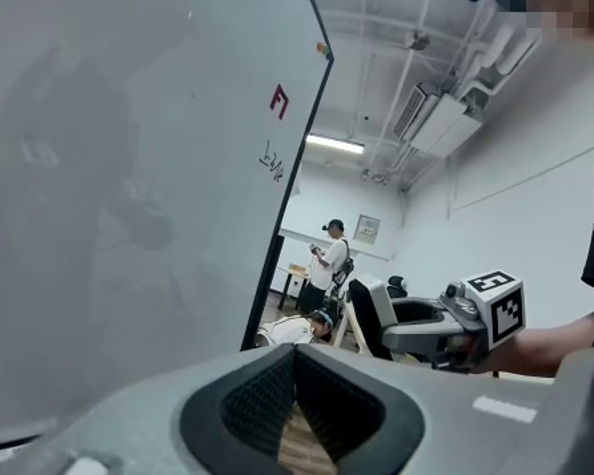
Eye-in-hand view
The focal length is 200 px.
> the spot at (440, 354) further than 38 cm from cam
no
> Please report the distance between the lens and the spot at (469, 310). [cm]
Its depth is about 19.6 cm.
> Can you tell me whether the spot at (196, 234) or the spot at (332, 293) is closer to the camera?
the spot at (196, 234)
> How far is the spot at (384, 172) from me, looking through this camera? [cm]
The camera is 359.8 cm from the spot at (384, 172).
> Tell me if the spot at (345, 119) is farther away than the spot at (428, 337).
yes
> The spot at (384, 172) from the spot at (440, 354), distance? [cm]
Roughly 397.1 cm in a straight line.
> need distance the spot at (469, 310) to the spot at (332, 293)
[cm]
My estimate is 275.6 cm.
